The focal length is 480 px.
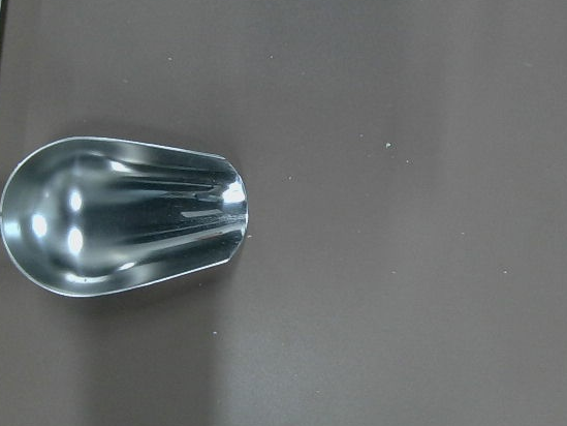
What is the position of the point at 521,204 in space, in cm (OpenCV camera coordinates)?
(16.6, -0.6, 33.4)

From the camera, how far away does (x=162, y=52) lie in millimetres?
329

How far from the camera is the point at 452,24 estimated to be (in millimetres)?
328

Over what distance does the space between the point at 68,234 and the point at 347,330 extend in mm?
199

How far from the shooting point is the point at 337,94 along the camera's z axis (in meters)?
0.331

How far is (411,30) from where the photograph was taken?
32.8cm

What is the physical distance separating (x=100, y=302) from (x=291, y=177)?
161 mm

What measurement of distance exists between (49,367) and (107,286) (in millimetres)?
85

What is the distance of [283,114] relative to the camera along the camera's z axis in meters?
0.331

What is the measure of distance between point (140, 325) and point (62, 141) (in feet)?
0.446

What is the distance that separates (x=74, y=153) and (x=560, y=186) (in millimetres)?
327

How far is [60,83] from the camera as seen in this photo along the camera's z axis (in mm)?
330

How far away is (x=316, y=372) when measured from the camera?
340mm

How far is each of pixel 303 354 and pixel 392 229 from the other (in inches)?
4.30

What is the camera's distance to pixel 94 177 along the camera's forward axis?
1.016 ft

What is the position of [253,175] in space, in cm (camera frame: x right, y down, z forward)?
(-2.1, -2.6, 33.3)

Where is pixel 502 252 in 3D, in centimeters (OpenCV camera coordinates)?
(15.4, 2.8, 33.6)

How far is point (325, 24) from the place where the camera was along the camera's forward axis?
12.92 inches
